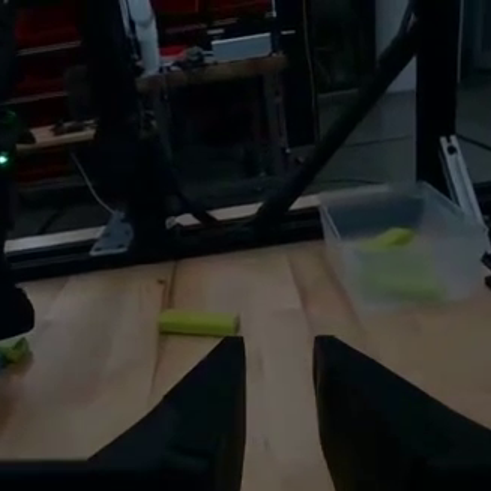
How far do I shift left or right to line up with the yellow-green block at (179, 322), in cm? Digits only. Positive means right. -6.3
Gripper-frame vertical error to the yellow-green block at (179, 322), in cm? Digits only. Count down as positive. 14.3
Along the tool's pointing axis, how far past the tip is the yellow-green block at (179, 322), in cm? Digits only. 31.9
